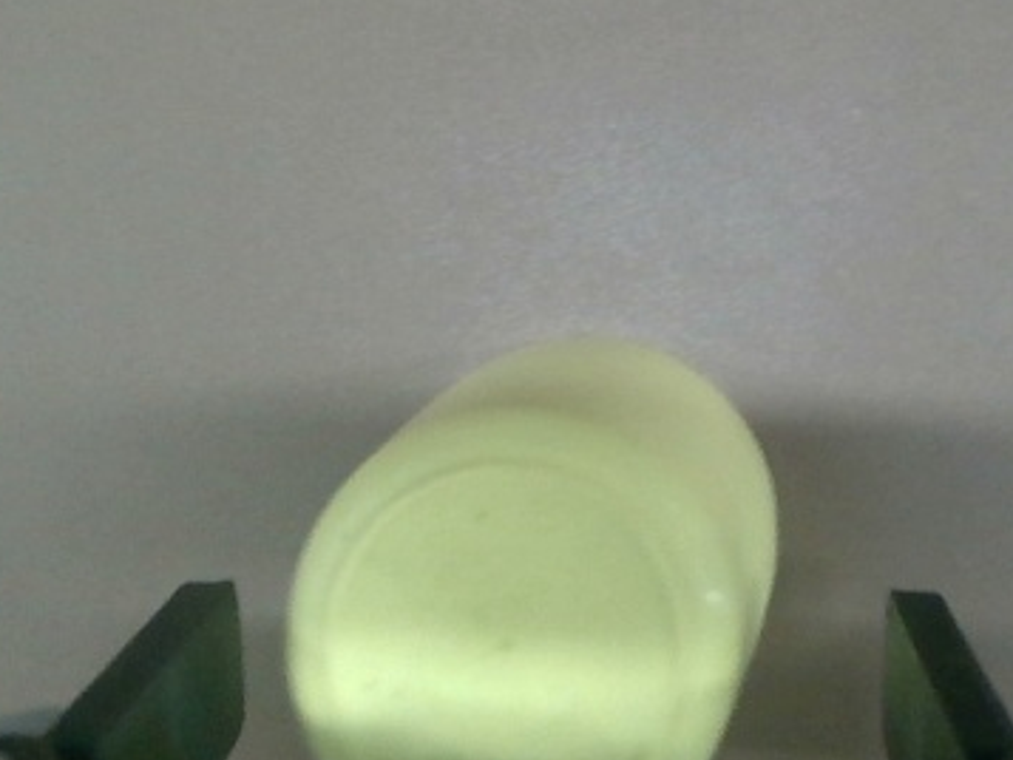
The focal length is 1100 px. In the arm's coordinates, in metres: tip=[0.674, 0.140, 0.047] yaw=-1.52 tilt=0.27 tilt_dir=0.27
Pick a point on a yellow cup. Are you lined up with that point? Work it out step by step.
Yellow cup: at (534, 582)
Going straight down, the gripper lands at: (573, 619)
Gap right in the image ≈ 0.000 m
Gap up in the image ≈ 0.012 m
Image right, in the arm's axes = (cos(yaw), sin(yaw)) = (cos(-1.52), sin(-1.52)) = (0.051, -0.999)
Image up, in the arm's axes = (-sin(yaw), cos(yaw)) = (0.999, 0.051)
Move = gap right × image right + gap up × image up = 0.000 × (0.051, -0.999) + 0.012 × (0.999, 0.051) = (0.012, 0.001) m
New position = tip + move = (0.674, 0.140) + (0.012, 0.001) = (0.686, 0.141) m
Length of the move = √(0.012² + 0.001²) = 0.012 m
Lined up (within 0.02 m)? 0.012 < 0.02, so yes
